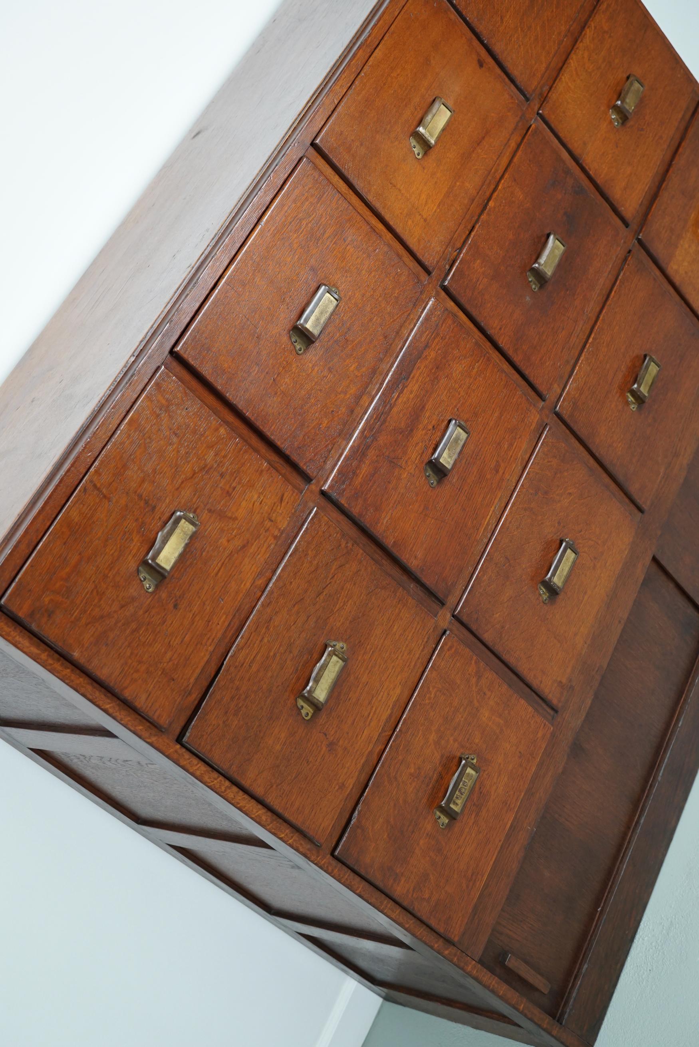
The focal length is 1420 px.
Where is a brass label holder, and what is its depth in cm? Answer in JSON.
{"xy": [322, 678], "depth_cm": 129.8}
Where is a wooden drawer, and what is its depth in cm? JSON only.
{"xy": [287, 664], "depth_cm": 128.6}
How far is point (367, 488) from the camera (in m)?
1.340
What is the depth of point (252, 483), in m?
1.258
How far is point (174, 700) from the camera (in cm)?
121.1
